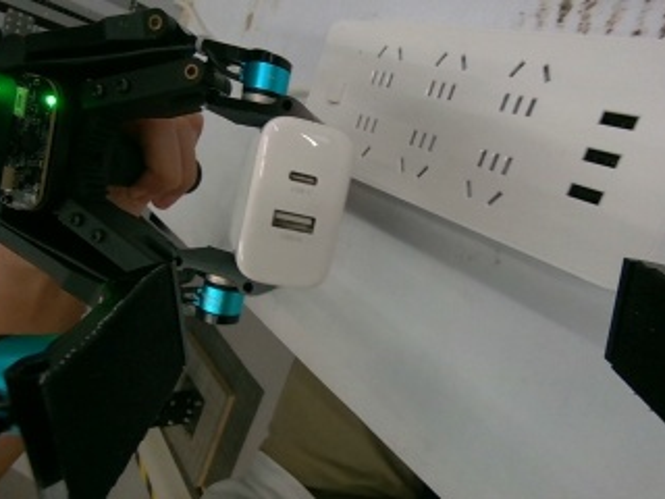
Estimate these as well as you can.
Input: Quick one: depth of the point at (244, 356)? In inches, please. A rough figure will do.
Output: 67 in.
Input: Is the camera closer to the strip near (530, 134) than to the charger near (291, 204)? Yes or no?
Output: No.
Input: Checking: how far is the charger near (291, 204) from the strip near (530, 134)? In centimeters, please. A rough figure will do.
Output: 11 cm.
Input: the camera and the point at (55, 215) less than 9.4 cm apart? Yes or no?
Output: No.
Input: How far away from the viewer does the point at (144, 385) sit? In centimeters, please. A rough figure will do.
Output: 8 cm.
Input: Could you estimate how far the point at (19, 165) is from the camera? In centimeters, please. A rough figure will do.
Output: 16 cm.
